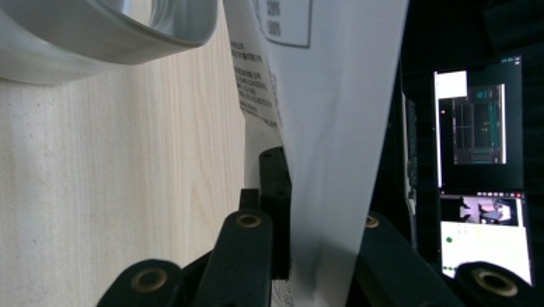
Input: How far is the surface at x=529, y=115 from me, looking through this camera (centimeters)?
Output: Close to 167.1cm.
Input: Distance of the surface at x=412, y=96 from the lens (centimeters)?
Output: Approximately 154.4cm.
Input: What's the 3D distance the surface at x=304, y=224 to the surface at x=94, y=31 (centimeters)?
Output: It comes to 9.0cm.
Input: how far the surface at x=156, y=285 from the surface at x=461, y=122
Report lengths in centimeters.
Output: About 172.4cm.
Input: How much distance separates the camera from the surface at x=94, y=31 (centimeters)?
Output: Close to 9.7cm.
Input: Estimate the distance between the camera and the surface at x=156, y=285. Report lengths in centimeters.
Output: Roughly 5.7cm.
